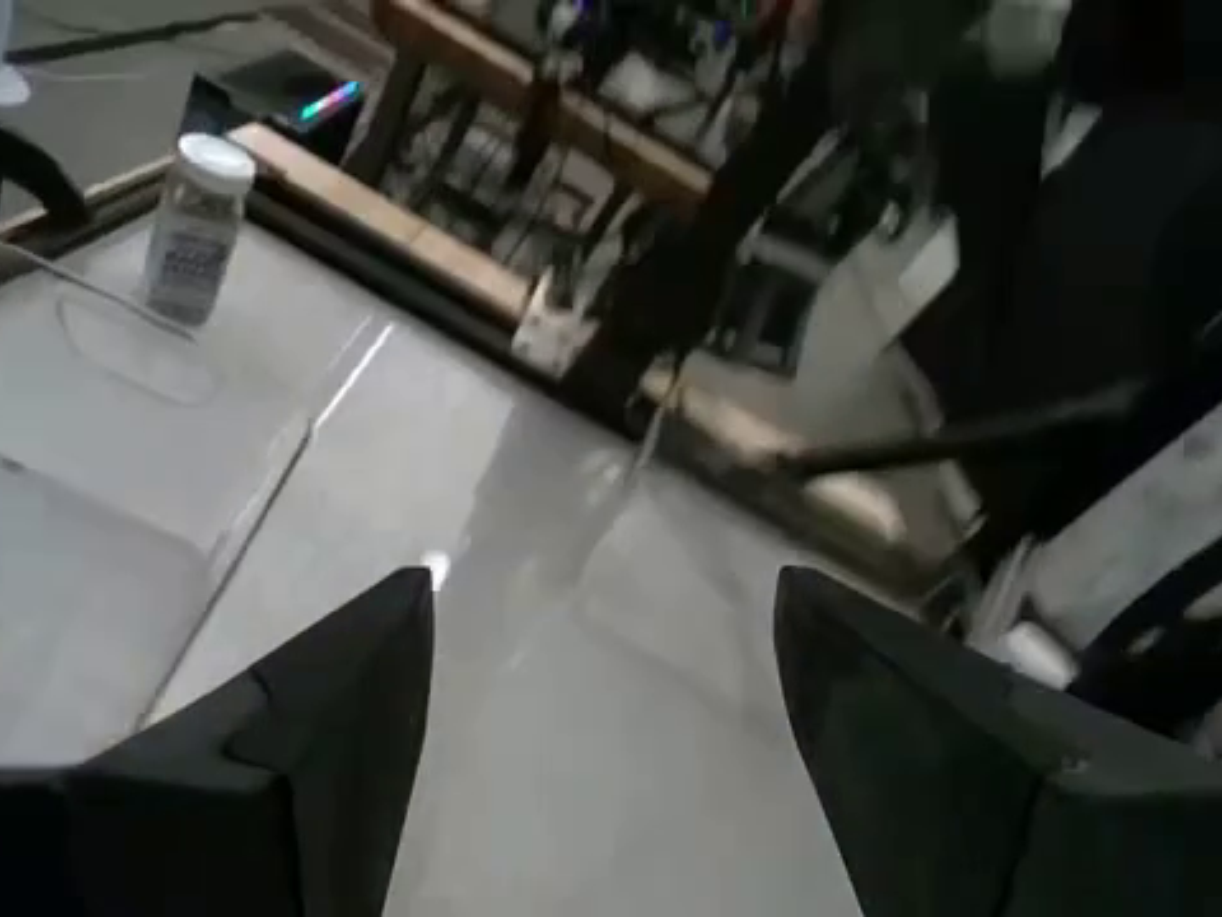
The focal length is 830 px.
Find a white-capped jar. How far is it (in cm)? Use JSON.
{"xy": [212, 174], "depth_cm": 47.5}
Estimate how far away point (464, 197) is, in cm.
267.2
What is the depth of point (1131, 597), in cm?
64.4
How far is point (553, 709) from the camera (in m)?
0.452
